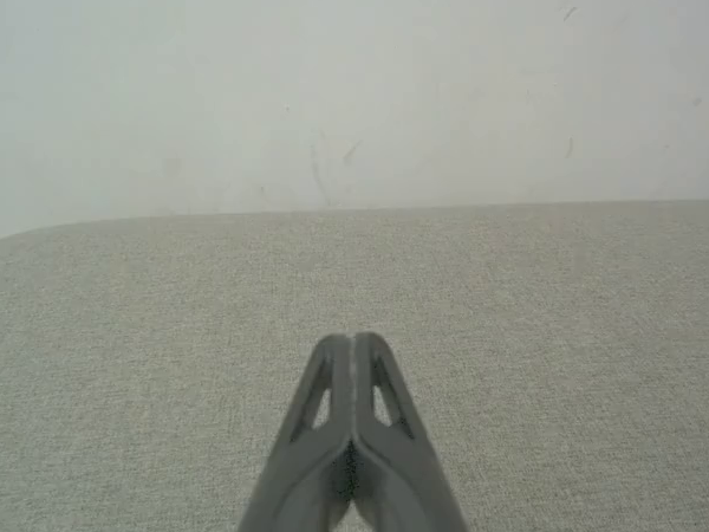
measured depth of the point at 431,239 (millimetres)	390
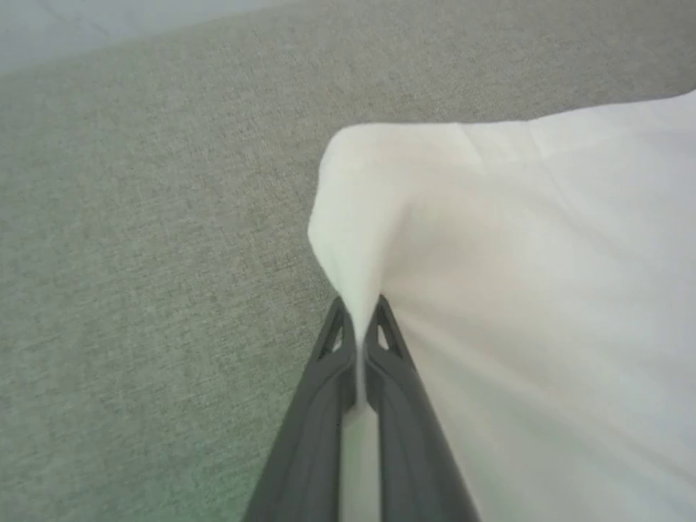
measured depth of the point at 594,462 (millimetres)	104
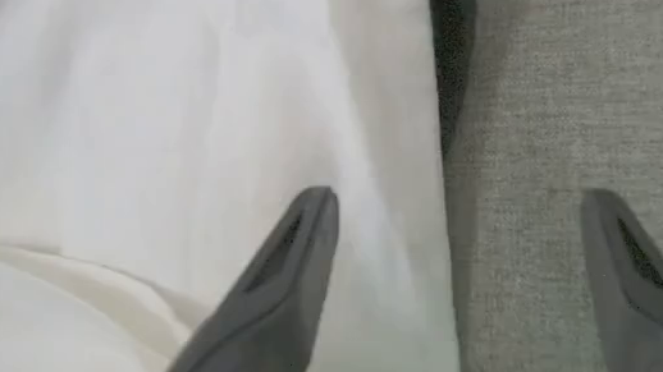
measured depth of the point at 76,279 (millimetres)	177
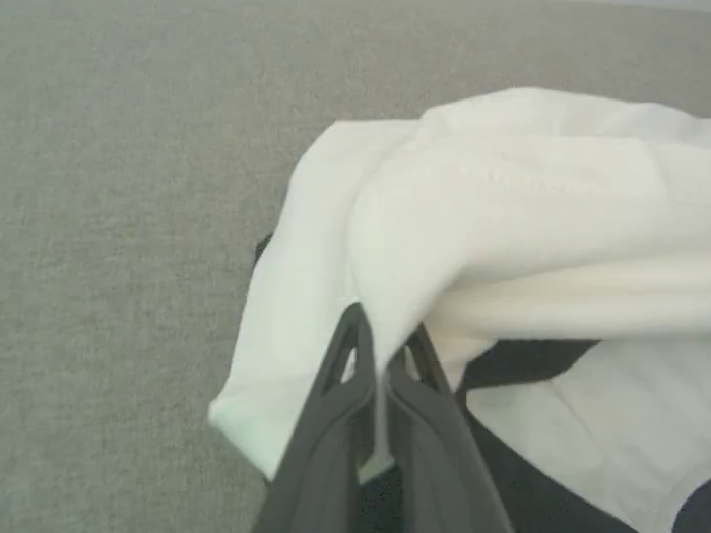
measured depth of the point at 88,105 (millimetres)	254
